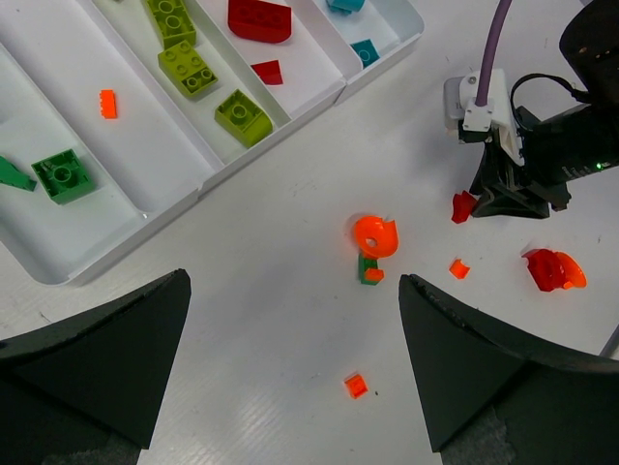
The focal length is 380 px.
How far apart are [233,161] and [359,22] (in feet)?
0.815

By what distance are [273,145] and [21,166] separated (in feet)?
0.713

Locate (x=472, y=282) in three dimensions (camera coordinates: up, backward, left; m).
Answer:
(-0.053, -0.425, -0.185)

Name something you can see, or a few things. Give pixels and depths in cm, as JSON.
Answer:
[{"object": "green brick", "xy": [367, 264], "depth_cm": 37.5}, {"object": "table", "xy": [261, 320], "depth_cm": 35.0}]

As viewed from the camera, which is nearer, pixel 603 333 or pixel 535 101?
pixel 603 333

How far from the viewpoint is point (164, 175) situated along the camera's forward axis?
0.343 m

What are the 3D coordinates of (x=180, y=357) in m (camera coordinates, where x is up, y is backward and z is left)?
(-0.106, -0.324, 0.110)

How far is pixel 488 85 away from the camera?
0.275 m

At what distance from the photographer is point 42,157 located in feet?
1.039

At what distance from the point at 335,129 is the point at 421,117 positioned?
113 millimetres

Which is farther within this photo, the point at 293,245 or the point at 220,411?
the point at 293,245

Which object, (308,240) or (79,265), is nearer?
(79,265)

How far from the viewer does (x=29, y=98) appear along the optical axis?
32.2cm

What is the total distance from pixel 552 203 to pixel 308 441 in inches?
12.22

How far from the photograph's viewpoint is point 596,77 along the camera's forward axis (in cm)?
24.4

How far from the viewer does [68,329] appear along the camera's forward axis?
0.086 m

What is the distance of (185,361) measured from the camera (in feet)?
1.064

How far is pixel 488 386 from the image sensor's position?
0.078m
